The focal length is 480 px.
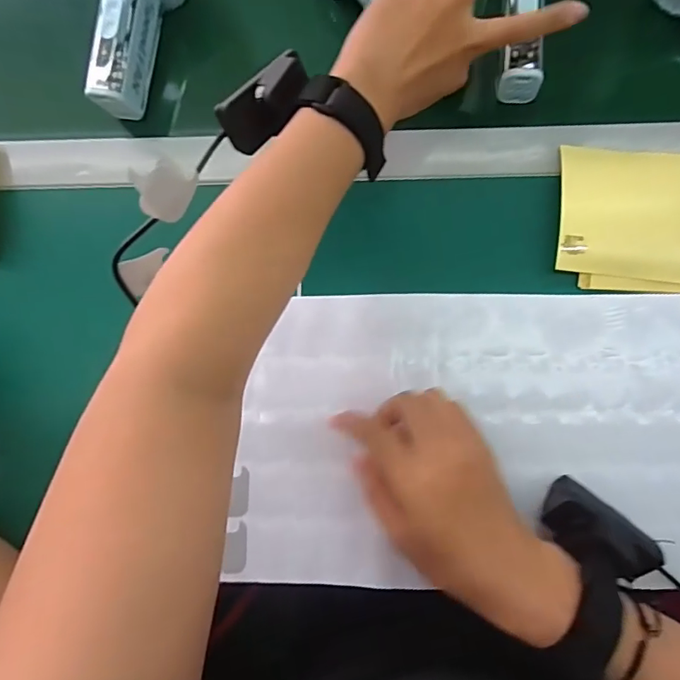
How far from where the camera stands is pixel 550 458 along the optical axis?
31.6 centimetres

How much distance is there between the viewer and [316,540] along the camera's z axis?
0.340 meters

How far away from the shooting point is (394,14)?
30.5 cm

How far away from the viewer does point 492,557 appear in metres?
0.258

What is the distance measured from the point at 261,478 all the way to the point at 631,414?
26.3cm

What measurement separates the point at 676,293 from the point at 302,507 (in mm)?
306

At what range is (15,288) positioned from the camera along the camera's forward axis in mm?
426

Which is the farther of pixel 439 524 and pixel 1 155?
pixel 1 155

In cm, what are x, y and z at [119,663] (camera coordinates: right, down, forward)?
(-7.0, 10.5, 17.2)

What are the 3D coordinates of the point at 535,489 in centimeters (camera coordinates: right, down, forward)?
(13.3, 10.0, 31.1)

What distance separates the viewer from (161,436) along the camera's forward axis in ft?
0.683

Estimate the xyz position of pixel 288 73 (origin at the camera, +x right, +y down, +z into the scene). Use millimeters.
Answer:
(-28, -159, 287)

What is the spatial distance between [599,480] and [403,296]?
184 millimetres

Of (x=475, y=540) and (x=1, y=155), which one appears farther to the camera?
(x=1, y=155)

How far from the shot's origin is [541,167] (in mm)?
350

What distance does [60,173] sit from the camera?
435mm

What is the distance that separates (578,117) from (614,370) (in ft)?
2.123

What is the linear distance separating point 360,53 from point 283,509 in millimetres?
307

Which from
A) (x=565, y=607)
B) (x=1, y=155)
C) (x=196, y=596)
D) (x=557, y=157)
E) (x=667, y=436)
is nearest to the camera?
(x=196, y=596)

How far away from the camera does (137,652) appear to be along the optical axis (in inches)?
6.94

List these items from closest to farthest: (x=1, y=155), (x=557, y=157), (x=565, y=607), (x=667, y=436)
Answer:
(x=565, y=607) → (x=667, y=436) → (x=557, y=157) → (x=1, y=155)

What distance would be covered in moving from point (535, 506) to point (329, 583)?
14.7 centimetres

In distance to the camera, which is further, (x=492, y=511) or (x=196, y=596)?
(x=492, y=511)
